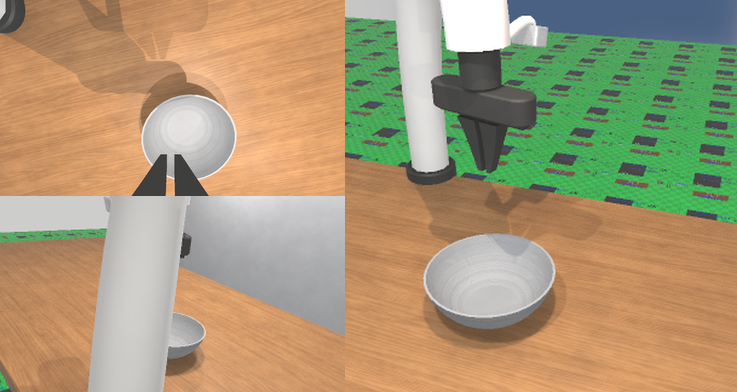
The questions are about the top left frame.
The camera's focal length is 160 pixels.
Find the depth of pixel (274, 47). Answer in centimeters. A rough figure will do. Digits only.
27
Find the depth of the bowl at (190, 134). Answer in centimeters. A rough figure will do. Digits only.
31
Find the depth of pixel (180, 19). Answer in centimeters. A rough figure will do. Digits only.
26
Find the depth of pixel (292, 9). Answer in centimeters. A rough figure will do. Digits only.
26
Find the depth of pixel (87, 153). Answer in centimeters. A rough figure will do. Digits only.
32
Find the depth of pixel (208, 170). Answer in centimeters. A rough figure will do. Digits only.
28
